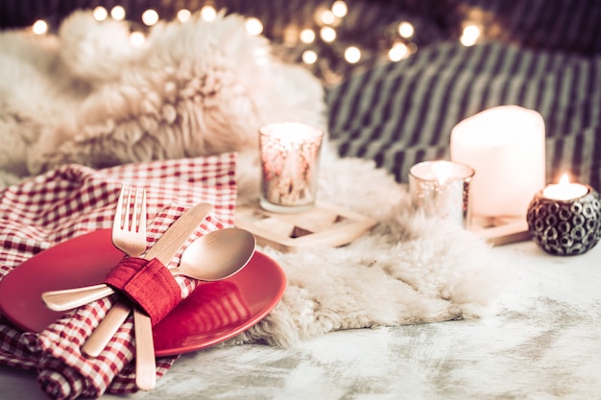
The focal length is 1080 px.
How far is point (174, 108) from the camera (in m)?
1.162
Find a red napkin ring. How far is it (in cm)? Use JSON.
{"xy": [146, 285], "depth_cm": 82.4}
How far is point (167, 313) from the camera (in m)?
0.840
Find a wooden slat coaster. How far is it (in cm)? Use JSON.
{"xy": [303, 226], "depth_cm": 104.7}
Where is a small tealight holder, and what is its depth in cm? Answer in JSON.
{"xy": [289, 166], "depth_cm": 107.1}
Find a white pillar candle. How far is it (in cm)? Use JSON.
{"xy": [502, 158], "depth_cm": 104.8}
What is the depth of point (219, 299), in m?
0.863
